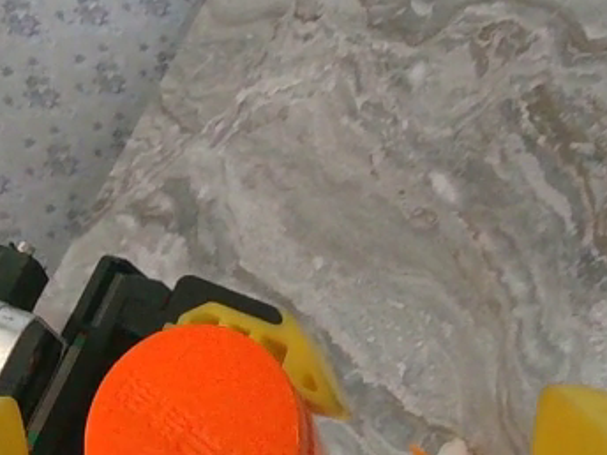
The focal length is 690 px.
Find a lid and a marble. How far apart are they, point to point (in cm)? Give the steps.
Lid: at (200, 427), depth: about 15.4 cm
Marble: at (517, 145), depth: about 46.6 cm
Offset across the image: about 19.6 cm
Depth offset = 46.6 - 15.4 = 31.2 cm
Straight-line distance = sqrt(offset across the image^2 + depth offset^2) = sqrt(19.6^2 + 31.2^2) = 36.8 cm
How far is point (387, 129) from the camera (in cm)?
55.3
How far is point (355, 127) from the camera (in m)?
0.576
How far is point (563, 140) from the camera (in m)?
0.446
